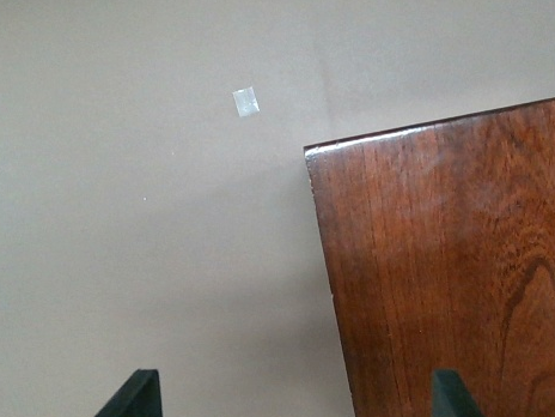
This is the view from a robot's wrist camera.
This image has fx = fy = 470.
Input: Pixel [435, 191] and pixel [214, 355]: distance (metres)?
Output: Approximately 0.362 metres.
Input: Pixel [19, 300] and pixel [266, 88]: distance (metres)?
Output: Approximately 0.398 metres.
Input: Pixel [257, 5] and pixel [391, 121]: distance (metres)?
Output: Approximately 0.202 metres.
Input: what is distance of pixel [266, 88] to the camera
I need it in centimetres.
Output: It's 54.3 centimetres away.
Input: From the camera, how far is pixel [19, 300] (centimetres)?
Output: Pixel [19, 300] sits about 58.3 centimetres away.
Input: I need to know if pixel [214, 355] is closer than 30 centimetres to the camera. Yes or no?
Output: No
